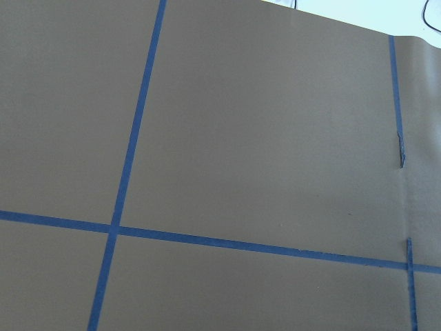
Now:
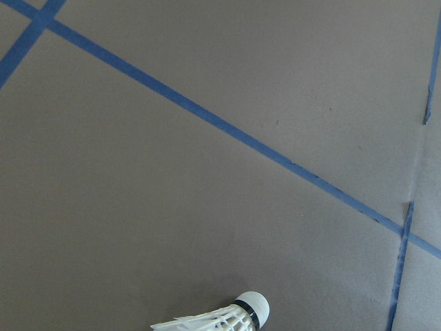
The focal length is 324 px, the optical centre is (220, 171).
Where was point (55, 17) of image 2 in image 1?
[120, 225]
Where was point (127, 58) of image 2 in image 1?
[168, 230]
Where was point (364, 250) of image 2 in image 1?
[377, 293]
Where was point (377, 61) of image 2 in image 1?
[345, 136]
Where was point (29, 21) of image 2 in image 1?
[107, 234]
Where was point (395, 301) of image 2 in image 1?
[414, 323]
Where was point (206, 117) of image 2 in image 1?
[229, 245]
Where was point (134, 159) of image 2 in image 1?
[193, 294]
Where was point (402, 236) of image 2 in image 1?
[407, 269]
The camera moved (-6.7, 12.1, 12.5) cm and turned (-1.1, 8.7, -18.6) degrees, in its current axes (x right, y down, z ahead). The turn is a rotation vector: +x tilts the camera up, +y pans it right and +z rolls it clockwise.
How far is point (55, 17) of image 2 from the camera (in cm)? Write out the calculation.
In image 1: (120, 225)
Lens distortion: small
With the camera's turn undone = (120, 225) rotated by (1.1, -8.7, 18.6) degrees = (52, 177)
Shift in y = 177 - 17 = 160 px
Pixels from centre = 177 - 171 = 6 px
Depth = (focal length * move down - pixels from centre * move ahead) / shift = (324 * 12.1 - 6 * 12.5) / 160 = (3920.4 - 75) / 160 = 3845.4 / 160 = 24.0 cm
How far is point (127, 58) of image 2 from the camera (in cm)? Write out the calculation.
In image 1: (168, 230)
Lens distortion: small
With the camera's turn undone = (168, 230) rotated by (1.1, -8.7, 18.6) degrees = (101, 197)
Shift in y = 197 - 58 = 139 px
Pixels from centre = 197 - 171 = 26 px
Depth = (focal length * move down - pixels from centre * move ahead) / shift = (324 * 12.1 - 26 * 12.5) / 139 = (3920.4 - 325) / 139 = 3595.4 / 139 = 25.9 cm
